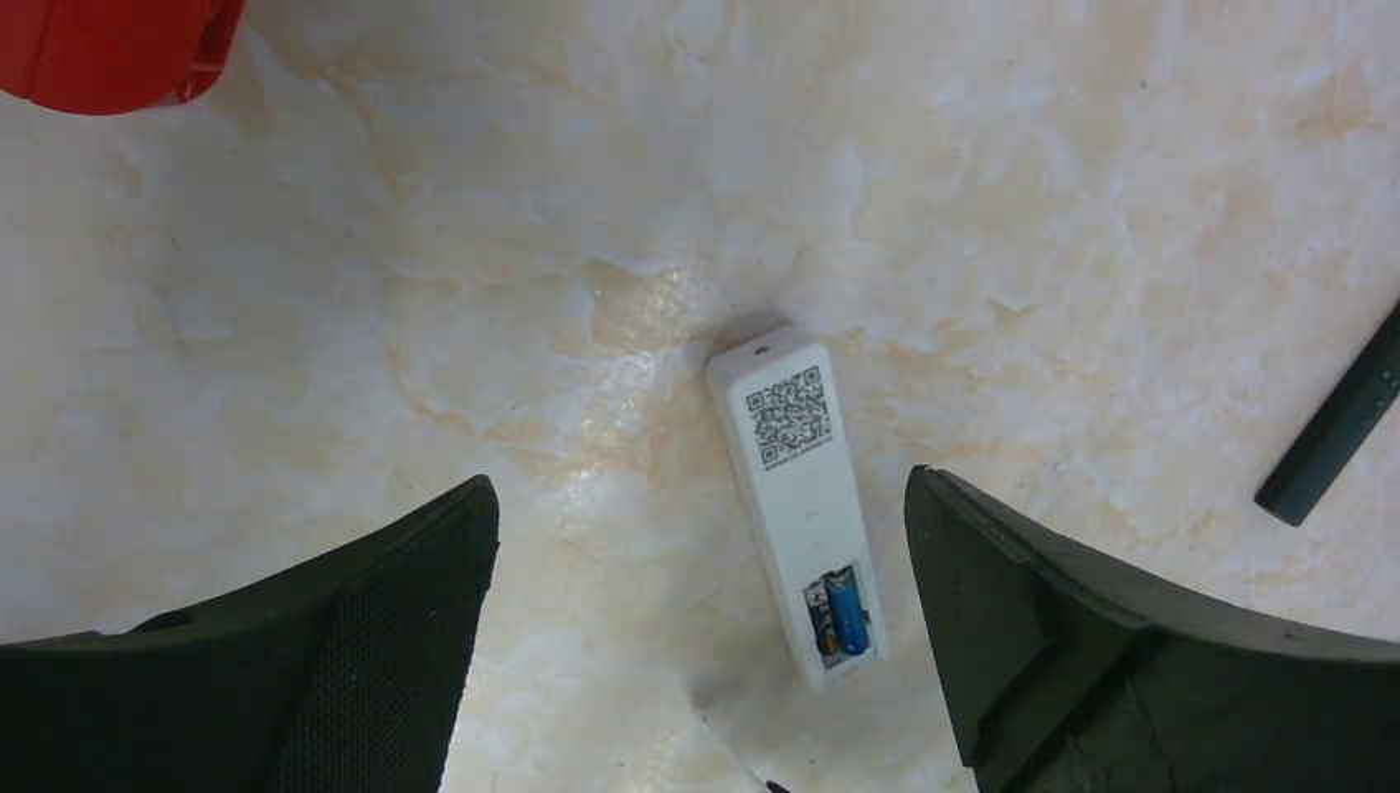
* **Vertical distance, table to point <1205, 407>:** 0.0 cm
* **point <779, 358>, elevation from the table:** 2.0 cm
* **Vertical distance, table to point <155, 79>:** 3.1 cm
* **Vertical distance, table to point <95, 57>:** 3.2 cm
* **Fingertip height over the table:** 7.8 cm
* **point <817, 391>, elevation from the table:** 2.1 cm
